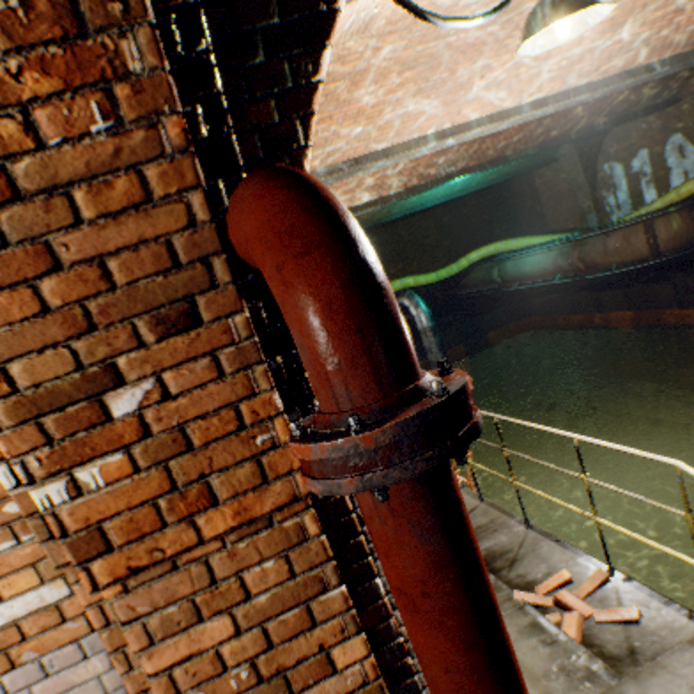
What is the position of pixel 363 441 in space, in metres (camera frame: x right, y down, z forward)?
(0.03, 0.17, 0.98)

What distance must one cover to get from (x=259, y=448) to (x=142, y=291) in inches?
21.4

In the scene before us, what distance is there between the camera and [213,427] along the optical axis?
1.59 metres

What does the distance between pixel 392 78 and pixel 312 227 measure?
559cm

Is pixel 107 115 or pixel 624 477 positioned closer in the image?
pixel 107 115

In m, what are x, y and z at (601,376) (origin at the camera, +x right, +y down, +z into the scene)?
(8.78, 1.12, 19.45)

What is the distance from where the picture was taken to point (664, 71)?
9.02 m

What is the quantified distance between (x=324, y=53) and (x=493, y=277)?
1852 cm

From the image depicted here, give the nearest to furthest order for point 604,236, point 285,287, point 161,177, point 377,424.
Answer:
point 377,424, point 285,287, point 161,177, point 604,236

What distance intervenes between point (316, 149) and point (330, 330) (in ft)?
20.7

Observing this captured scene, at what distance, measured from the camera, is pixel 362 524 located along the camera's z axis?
8.17 ft

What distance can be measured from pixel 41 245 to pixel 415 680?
202 cm

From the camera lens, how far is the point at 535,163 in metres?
19.5

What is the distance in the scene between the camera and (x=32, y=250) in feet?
4.16

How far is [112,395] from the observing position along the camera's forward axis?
1.47 meters

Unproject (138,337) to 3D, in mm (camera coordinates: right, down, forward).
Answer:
(-523, -15, 1447)

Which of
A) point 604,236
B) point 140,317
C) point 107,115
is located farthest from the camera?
point 604,236

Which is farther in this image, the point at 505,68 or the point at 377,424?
the point at 505,68

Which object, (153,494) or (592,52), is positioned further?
(592,52)

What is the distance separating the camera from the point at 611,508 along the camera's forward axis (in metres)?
15.0

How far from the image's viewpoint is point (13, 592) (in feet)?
6.90

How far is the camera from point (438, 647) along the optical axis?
1122 mm

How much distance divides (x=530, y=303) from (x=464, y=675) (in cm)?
2198
